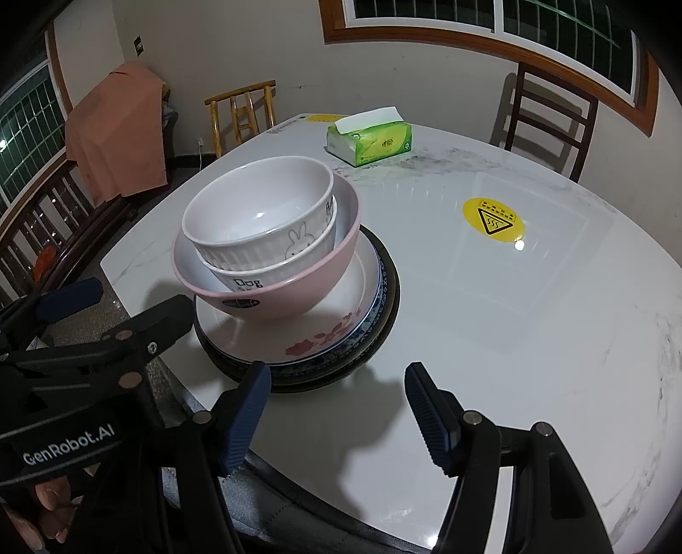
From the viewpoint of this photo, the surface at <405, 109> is 93.1 cm away.
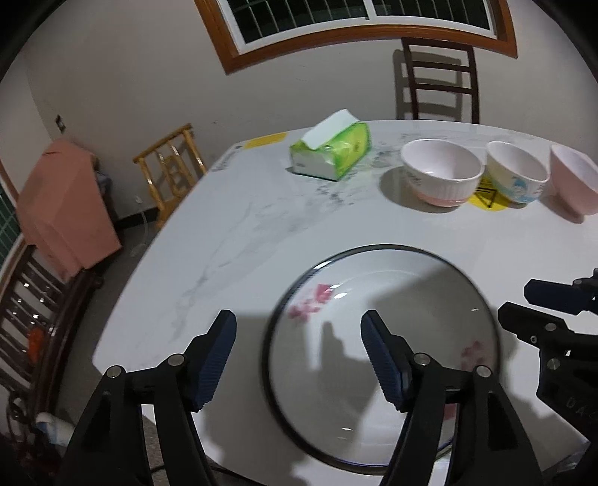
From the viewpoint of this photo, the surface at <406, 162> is 24.4 cm away.
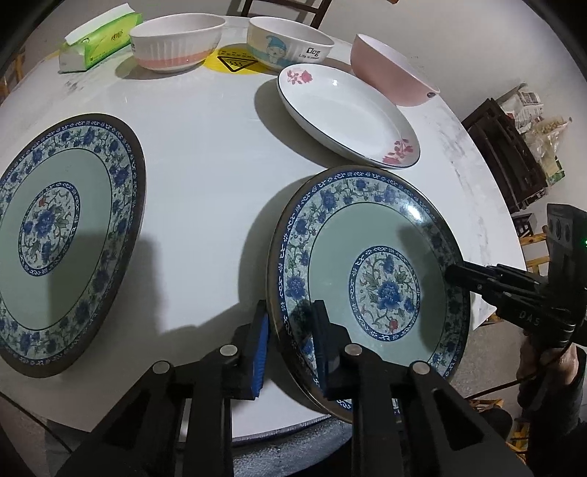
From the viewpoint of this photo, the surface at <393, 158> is 20.6 cm away.
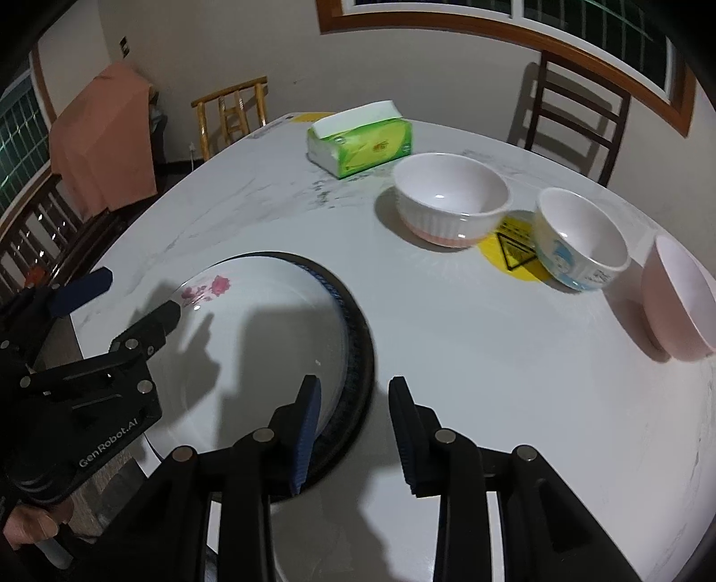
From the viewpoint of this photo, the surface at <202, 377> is 19.7 cm away.
